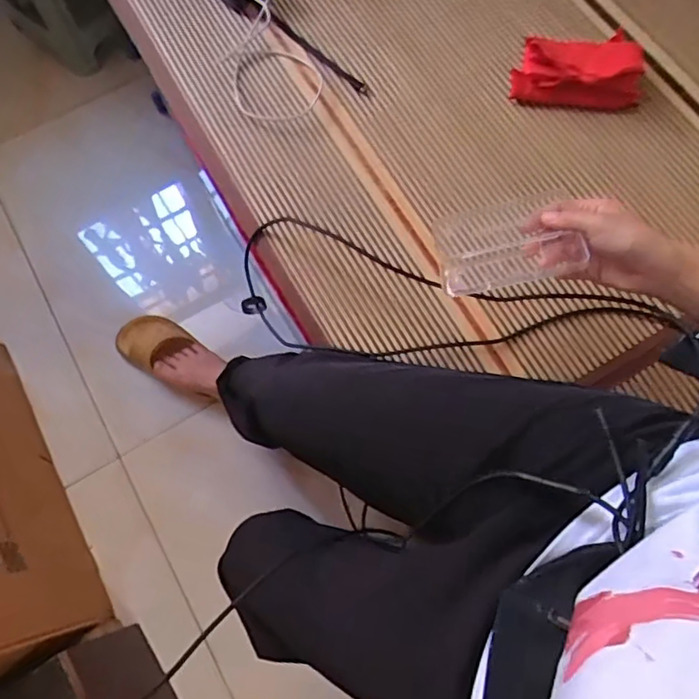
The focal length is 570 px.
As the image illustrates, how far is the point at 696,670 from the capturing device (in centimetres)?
24.5

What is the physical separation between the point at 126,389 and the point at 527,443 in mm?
877

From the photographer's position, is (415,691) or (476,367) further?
(476,367)

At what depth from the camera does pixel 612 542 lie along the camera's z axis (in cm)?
44.8

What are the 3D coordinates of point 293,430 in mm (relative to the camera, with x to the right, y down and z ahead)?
(-58, 83, 587)

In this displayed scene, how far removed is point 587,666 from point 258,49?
794mm

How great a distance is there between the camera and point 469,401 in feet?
1.73

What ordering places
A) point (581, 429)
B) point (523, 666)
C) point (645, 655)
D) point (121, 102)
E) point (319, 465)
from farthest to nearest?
1. point (121, 102)
2. point (319, 465)
3. point (581, 429)
4. point (523, 666)
5. point (645, 655)

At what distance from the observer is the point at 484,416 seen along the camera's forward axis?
0.51 metres

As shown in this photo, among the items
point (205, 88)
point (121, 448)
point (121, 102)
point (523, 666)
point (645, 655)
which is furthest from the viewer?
point (121, 102)

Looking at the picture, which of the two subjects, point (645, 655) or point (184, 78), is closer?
point (645, 655)

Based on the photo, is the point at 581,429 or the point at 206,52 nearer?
the point at 581,429

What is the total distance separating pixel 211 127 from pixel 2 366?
0.68 metres

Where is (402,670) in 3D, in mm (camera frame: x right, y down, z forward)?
(48, 294, 525)

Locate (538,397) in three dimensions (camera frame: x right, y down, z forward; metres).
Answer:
(0.174, 0.044, 0.526)

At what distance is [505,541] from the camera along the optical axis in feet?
1.63

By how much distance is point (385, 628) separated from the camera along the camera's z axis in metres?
0.53

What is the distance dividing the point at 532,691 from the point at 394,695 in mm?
184

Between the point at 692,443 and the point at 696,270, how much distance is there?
5.75 inches

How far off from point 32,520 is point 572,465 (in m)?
0.85

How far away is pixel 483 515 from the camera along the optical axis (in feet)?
1.67

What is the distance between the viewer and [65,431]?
3.601 ft

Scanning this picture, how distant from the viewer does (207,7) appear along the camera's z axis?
0.82 m
